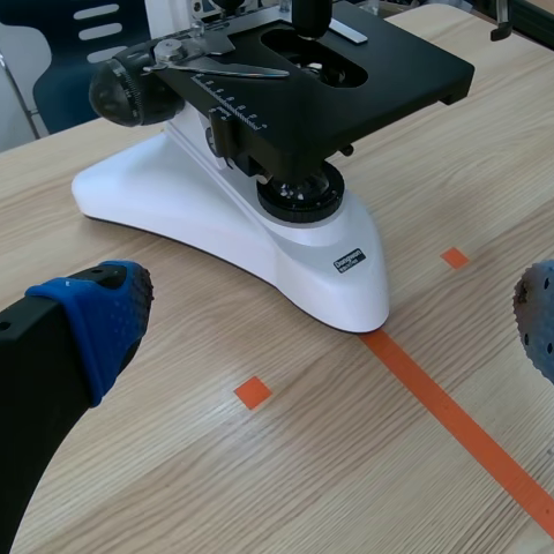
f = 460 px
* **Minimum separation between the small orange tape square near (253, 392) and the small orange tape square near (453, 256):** 197mm
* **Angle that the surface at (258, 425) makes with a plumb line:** 90 degrees
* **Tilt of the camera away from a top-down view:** 38 degrees
